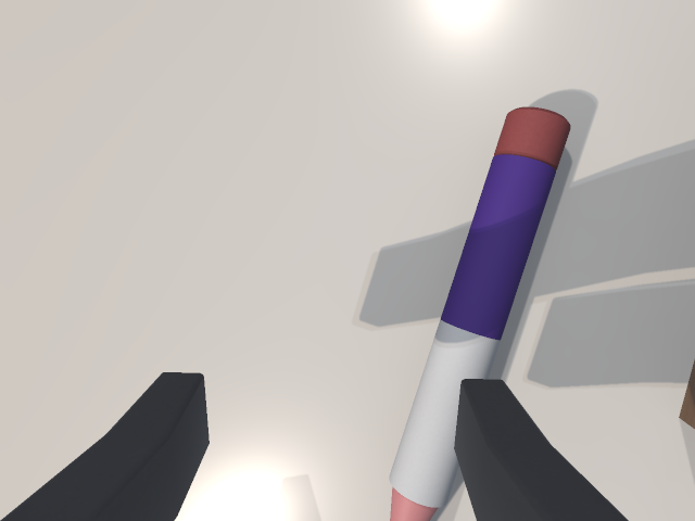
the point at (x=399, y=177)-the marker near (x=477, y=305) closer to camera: the marker near (x=477, y=305)
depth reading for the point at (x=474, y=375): 4 inches
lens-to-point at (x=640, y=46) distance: 5 inches
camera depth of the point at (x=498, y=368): 5 inches
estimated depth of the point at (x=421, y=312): 5 inches
